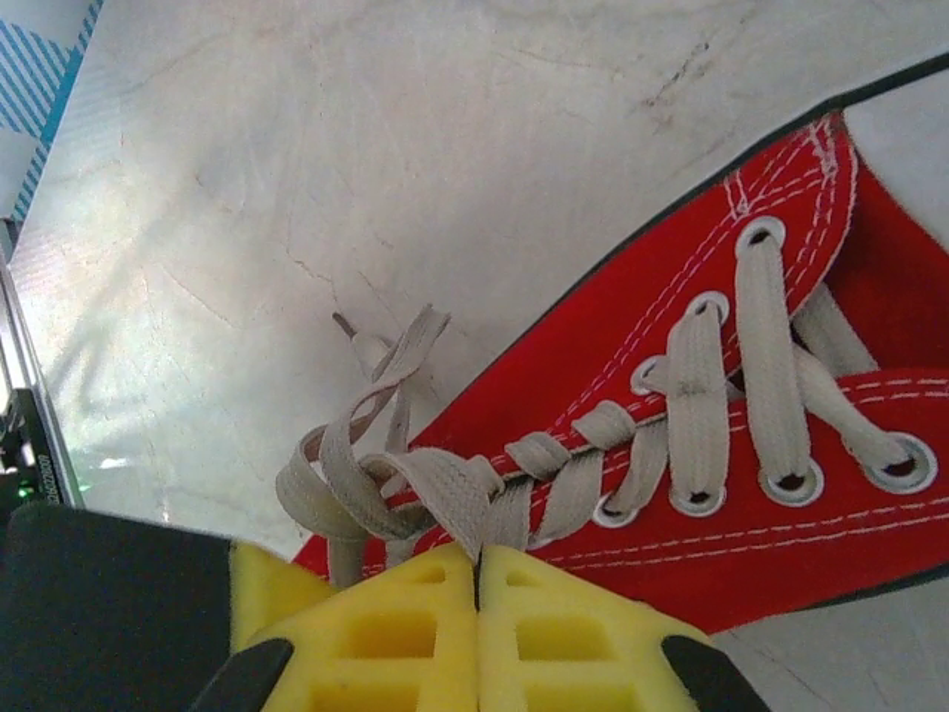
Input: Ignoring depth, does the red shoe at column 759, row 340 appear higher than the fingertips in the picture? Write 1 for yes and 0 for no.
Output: 1.
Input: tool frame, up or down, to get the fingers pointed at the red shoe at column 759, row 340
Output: Go up.
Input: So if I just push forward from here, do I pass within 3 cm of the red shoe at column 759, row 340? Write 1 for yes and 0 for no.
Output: 0
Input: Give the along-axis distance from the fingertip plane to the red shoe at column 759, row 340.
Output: Close to 0.9 in.
